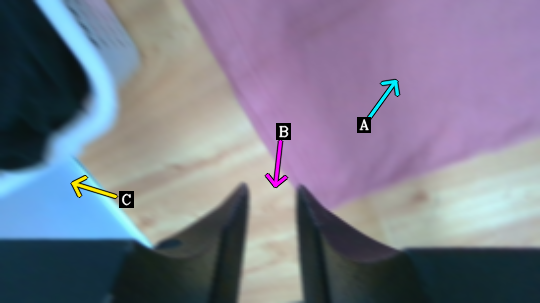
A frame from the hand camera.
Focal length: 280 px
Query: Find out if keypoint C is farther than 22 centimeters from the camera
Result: yes
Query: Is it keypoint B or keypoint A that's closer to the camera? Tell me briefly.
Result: It looks like keypoint A is nearer.
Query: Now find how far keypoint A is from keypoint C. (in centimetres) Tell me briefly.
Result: Approximately 38.9 centimeters.
